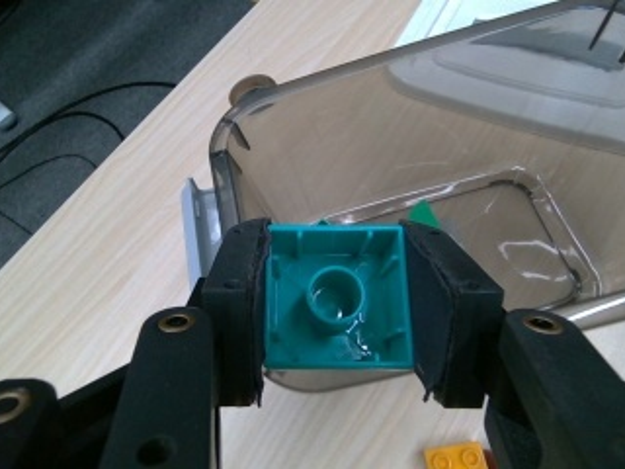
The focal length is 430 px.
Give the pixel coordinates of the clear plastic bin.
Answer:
(471, 147)

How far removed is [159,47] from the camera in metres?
1.482

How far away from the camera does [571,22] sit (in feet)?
0.766

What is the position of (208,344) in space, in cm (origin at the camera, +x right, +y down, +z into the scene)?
(-1.6, 1.7, 6.5)

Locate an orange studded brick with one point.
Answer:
(458, 460)

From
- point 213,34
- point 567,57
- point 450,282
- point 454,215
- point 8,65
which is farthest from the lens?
point 8,65

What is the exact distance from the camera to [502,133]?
1.152ft

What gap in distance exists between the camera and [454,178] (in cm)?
33.7

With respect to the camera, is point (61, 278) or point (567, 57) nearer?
point (567, 57)

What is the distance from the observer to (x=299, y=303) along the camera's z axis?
0.102 m

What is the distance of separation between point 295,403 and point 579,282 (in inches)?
8.18

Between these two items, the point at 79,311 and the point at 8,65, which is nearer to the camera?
the point at 79,311

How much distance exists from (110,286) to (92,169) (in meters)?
1.081

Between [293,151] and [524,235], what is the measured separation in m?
0.179

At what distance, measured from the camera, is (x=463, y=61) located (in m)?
0.244

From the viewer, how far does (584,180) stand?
1.066 ft

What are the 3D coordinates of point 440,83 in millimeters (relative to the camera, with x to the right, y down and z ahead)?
(76, -90, 254)

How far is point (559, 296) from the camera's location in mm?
289

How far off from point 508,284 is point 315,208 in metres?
0.148

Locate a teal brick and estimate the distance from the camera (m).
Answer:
(336,305), 0.103 m
